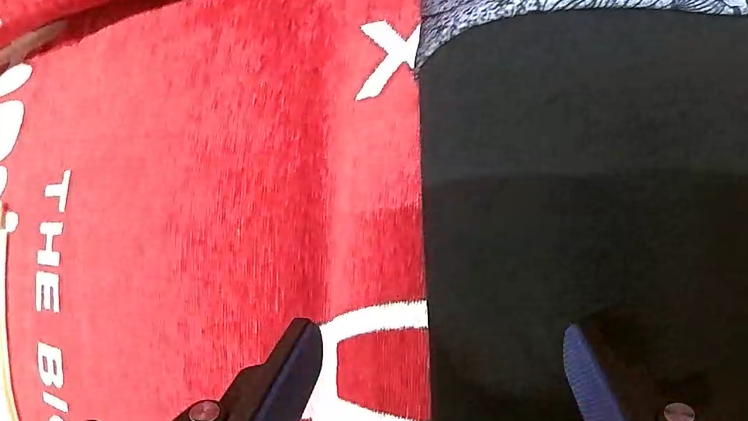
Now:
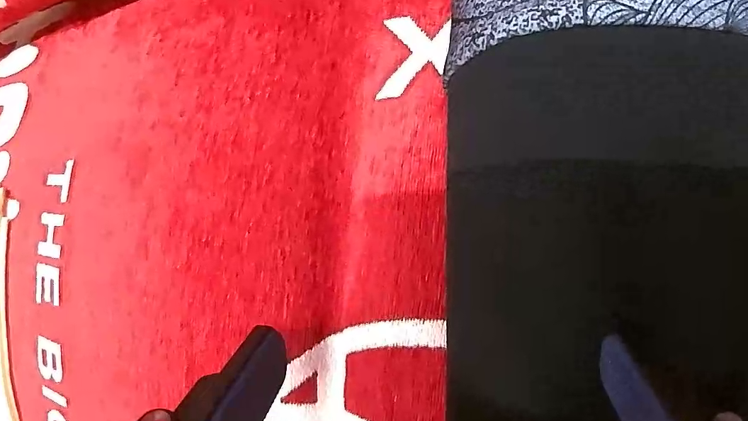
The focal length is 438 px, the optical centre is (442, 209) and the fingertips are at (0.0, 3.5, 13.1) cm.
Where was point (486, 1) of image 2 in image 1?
out of view
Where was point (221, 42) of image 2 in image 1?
[209, 53]
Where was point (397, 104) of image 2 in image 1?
[376, 103]
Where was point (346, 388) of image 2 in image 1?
[338, 375]
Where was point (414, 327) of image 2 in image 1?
[400, 310]
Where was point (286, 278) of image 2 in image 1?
[277, 273]
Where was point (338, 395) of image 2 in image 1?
[331, 383]
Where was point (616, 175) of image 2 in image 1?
[576, 154]
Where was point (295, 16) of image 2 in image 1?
[278, 26]
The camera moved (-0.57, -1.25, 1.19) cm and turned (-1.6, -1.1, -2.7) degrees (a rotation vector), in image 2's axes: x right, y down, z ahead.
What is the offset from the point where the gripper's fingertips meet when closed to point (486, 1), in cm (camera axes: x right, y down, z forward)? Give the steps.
In image 1: out of view, so can't triangulate
Depth by eye ≈ 14.3 cm
Right of the camera ≈ 1.6 cm
Down from the camera ≈ -7.4 cm
From the fingertips = (right, down, depth) − fingertips = (1.6, -7.4, 14.3) − (0.0, 3.5, 13.1) = (1.6, -10.9, 1.2) cm
If I closed now, would that point be between the fingertips? no
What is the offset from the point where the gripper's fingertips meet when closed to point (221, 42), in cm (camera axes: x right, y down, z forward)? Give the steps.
In image 1: (209, 53)
Lens distortion: too large to triangulate
Depth by eye ≈ 22.8 cm
Right of the camera ≈ -13.5 cm
Down from the camera ≈ -10.2 cm
From the fingertips = (right, down, depth) − fingertips = (-13.5, -10.2, 22.8) − (0.0, 3.5, 13.1) = (-13.5, -13.7, 9.7) cm
If I closed now, would that point be between the fingertips? no
